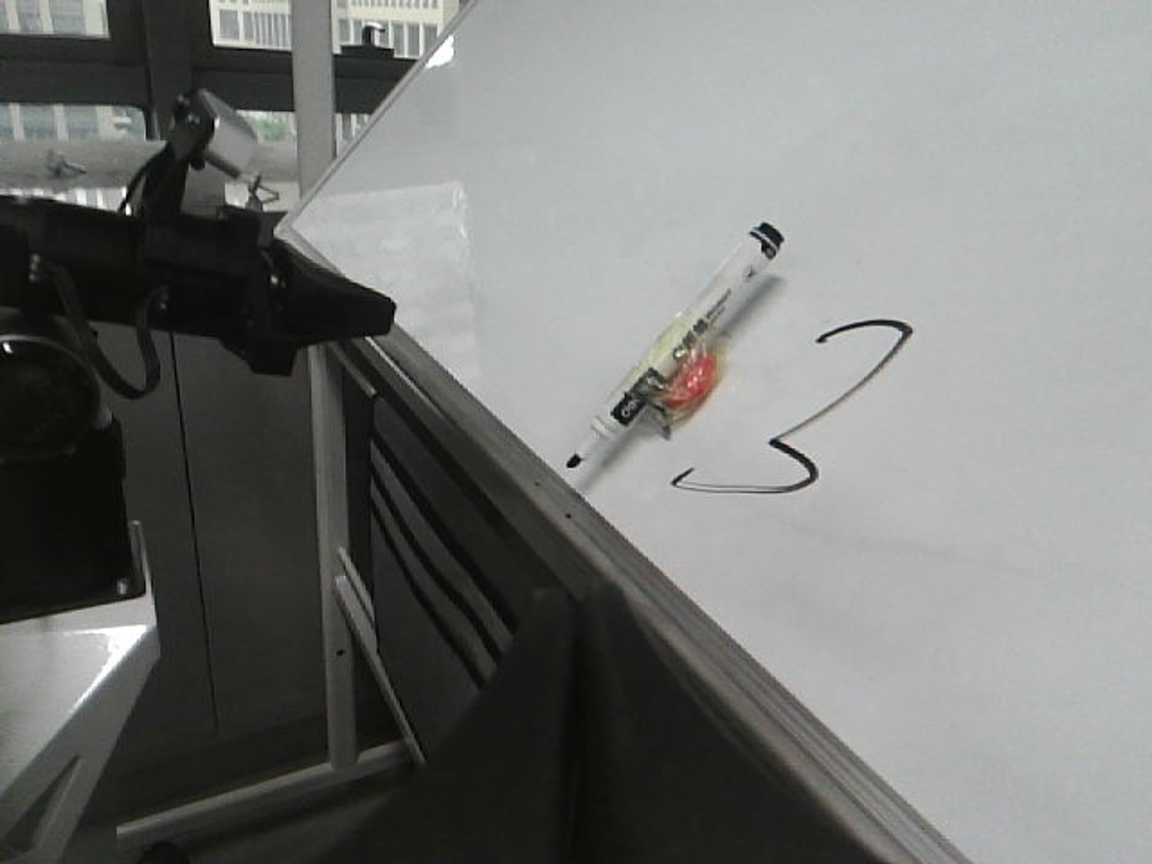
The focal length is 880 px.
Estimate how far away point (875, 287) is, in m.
0.359
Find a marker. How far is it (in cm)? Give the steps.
Location: (638, 391)
Endpoints: (580, 463), (773, 227)
Apparent size = sqrt((773 - 580)**2 + (463 - 227)**2) = 305 px
Actual size ~ 13.2 cm
Distance = focal length * actual size / apparent size = 880 * 13.2 / 305 = 38.1 cm
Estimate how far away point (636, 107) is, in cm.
56.7
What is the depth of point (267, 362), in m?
0.435
